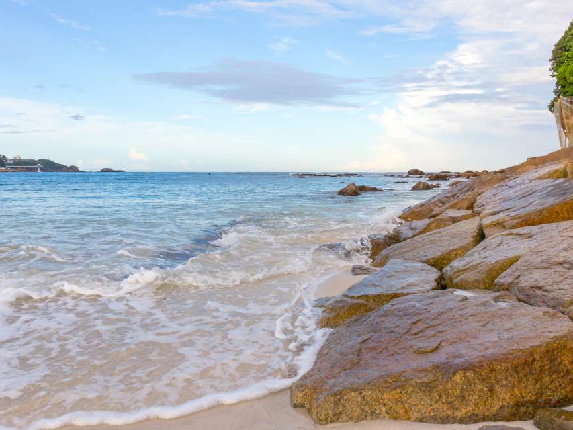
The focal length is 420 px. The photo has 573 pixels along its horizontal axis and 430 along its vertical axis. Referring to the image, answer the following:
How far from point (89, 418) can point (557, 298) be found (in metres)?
4.42

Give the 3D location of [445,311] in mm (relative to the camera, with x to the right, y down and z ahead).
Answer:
(1629, 989, 4259)

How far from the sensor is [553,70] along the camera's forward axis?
43.1m

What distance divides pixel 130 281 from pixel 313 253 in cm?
478

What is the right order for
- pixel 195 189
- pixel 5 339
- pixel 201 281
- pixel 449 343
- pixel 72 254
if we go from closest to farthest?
pixel 449 343
pixel 5 339
pixel 201 281
pixel 72 254
pixel 195 189

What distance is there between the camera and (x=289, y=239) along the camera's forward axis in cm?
1381

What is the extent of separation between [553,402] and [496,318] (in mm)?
864

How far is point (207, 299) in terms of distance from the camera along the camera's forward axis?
749 centimetres

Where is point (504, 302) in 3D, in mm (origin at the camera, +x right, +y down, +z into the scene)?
(2197, 877, 4155)

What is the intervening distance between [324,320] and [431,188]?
39.2 m

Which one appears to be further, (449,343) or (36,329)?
(36,329)

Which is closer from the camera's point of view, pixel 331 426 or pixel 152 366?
pixel 331 426

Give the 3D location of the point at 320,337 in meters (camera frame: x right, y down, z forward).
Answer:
(0.44, 1.56, 5.34)

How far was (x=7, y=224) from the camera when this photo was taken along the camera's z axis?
16.5 metres

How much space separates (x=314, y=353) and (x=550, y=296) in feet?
8.41

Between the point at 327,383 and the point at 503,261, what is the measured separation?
9.37ft

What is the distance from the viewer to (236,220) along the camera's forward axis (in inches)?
784

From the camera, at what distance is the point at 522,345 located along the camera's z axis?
126 inches

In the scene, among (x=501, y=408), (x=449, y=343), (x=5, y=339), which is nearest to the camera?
(x=501, y=408)

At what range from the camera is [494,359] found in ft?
10.4

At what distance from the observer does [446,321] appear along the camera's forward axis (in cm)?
403

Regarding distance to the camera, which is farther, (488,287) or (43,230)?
(43,230)

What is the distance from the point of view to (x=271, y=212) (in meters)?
22.7
